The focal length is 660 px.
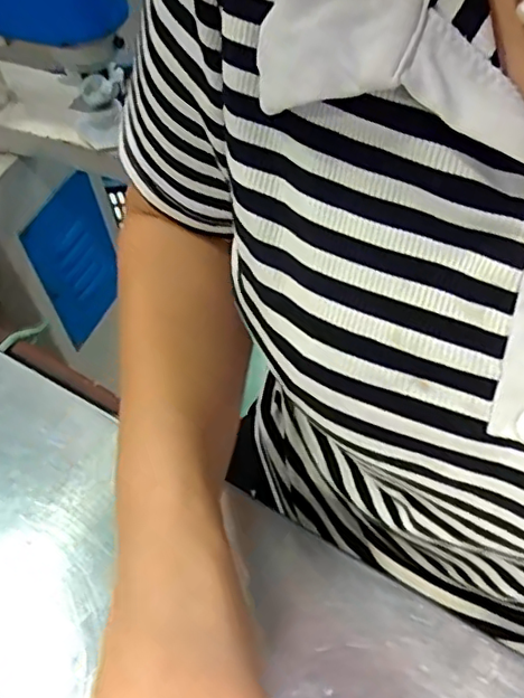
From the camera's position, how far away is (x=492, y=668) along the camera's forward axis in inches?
16.67

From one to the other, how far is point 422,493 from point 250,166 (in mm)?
139

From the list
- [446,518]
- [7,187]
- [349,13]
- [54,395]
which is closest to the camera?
[349,13]

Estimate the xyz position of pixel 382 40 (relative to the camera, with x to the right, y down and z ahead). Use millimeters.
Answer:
(33, -85, 173)

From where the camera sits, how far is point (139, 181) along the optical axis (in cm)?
32.8

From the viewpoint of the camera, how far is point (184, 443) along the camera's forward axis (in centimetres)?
25.9

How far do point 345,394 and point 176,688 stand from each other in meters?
0.10

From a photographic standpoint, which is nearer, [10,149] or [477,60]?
[477,60]

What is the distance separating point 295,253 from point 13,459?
253 mm

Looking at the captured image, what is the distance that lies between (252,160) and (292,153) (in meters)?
0.02

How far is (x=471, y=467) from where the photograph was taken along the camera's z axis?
21.5 cm

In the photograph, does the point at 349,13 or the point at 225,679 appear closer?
the point at 349,13

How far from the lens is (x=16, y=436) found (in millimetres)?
406

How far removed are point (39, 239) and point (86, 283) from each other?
0.565ft

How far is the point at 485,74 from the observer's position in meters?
0.18

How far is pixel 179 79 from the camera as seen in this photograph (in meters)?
0.25

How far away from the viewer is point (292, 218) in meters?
0.23

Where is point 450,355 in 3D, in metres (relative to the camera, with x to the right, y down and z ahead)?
(0.059, 0.002, 0.204)

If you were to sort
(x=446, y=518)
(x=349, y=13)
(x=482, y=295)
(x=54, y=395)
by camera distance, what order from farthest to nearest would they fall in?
(x=54, y=395)
(x=446, y=518)
(x=482, y=295)
(x=349, y=13)

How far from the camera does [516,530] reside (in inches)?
9.14

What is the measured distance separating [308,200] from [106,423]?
0.796 ft

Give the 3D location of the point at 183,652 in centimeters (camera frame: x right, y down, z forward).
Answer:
(-2.4, 9.2, 21.5)

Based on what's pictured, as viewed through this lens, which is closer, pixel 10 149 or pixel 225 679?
pixel 225 679
